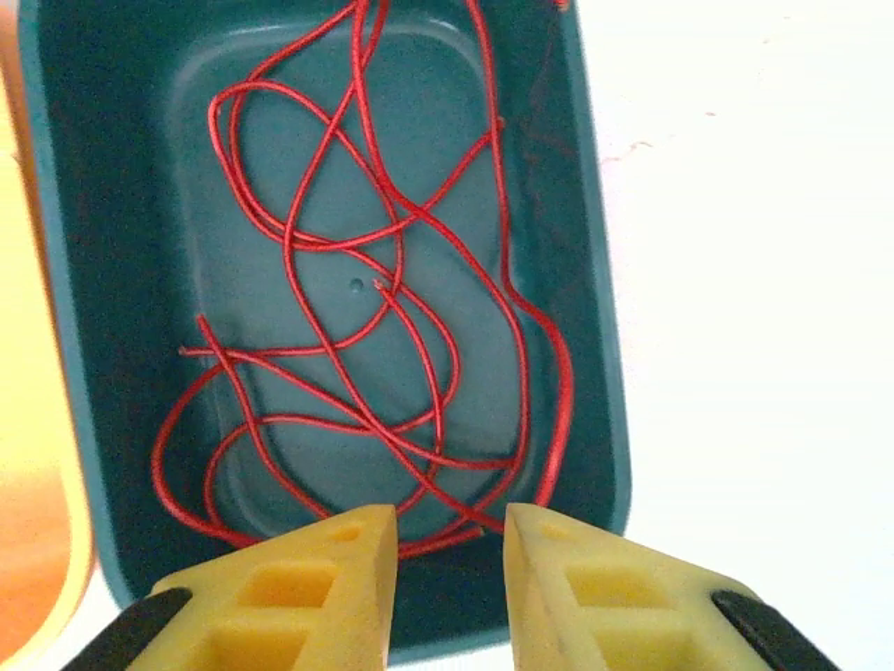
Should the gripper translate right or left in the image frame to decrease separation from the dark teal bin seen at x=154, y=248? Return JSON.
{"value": "left"}
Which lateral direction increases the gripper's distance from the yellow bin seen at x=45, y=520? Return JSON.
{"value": "right"}
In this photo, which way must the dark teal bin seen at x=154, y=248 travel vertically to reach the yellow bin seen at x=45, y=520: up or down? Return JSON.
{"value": "down"}
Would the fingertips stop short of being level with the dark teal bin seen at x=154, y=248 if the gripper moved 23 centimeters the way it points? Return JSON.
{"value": false}
